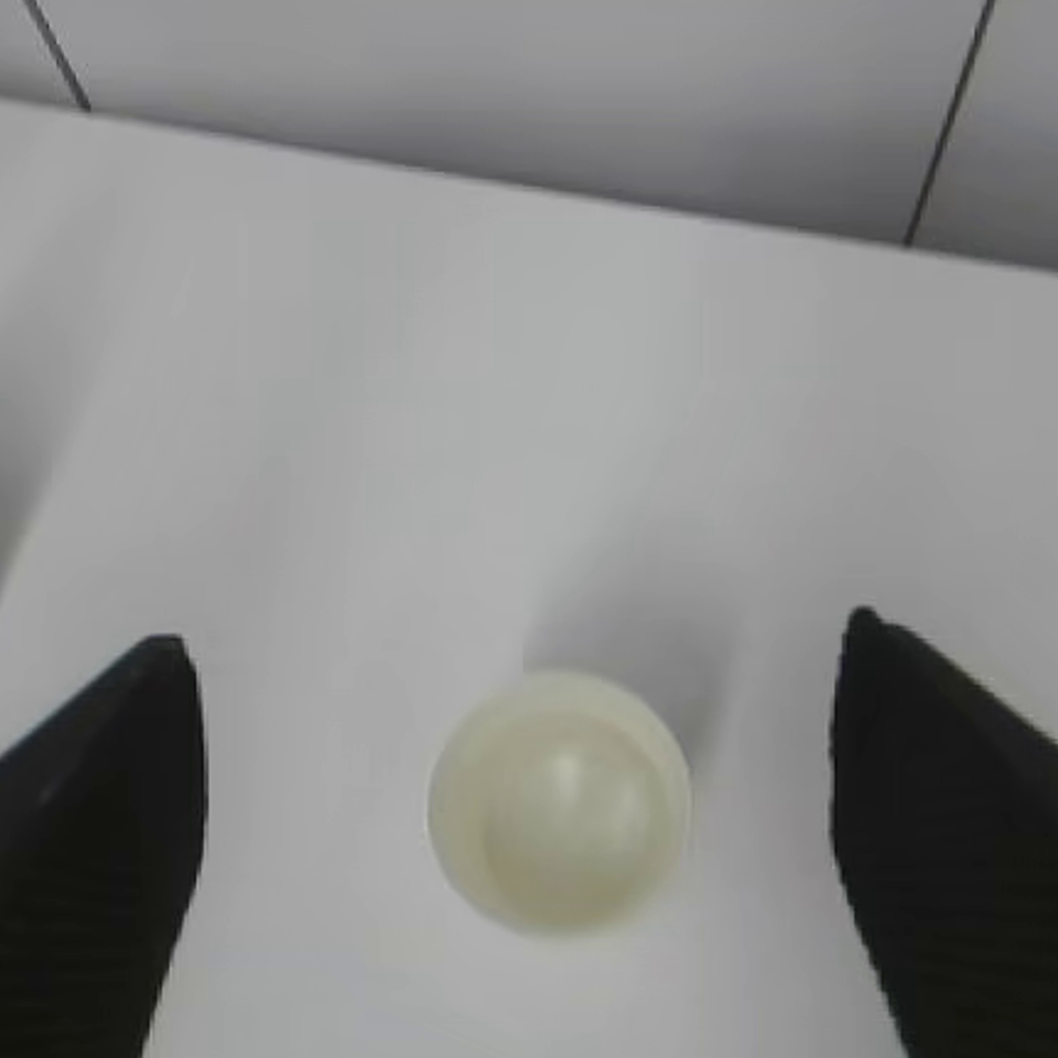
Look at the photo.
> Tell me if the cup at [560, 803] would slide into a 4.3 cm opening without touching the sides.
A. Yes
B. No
B
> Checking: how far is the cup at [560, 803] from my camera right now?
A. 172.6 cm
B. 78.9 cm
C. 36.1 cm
C
